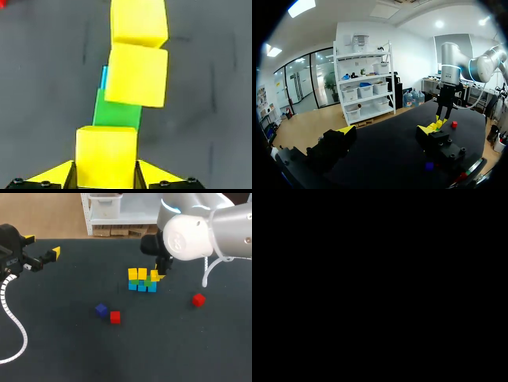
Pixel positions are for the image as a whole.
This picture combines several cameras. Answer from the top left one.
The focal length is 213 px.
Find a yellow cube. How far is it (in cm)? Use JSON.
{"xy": [106, 157], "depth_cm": 9.5}
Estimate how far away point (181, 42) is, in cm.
20.5
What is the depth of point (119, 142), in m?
0.10
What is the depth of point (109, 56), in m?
0.20
